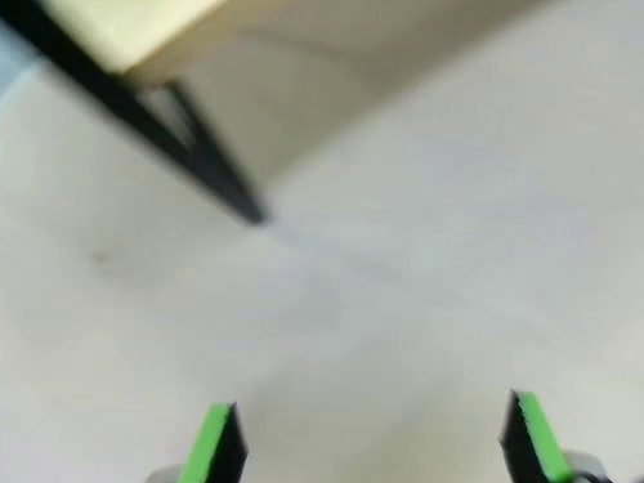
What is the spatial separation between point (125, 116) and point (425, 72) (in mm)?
198

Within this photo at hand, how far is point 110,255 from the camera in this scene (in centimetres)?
26.9

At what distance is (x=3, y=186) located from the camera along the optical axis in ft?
0.950

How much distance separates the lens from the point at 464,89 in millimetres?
259

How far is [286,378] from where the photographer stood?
0.807 feet

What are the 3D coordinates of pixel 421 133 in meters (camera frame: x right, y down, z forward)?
(0.056, -0.062, 0.258)

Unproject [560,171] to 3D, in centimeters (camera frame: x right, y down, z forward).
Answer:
(13.8, -4.2, 24.5)

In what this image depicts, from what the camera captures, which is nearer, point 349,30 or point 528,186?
point 528,186

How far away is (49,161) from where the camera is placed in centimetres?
28.7

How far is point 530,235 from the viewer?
0.794 feet

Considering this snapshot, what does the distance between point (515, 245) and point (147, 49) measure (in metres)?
0.210

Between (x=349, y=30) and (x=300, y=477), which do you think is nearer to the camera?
(x=300, y=477)

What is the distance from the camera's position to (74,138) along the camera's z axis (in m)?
0.287

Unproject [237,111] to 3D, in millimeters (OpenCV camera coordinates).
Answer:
(-51, -79, 274)

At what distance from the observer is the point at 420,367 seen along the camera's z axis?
239 millimetres

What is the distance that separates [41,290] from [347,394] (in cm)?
20.9

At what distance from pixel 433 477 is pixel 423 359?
67mm

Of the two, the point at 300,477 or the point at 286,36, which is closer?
the point at 300,477

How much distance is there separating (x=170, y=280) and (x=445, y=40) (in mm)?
220

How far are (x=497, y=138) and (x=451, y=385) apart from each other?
0.142 metres

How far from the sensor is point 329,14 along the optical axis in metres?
0.278

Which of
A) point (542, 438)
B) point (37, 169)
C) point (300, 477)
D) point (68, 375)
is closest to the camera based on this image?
point (542, 438)

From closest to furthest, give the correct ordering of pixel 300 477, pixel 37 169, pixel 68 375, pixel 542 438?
pixel 542 438 → pixel 300 477 → pixel 68 375 → pixel 37 169
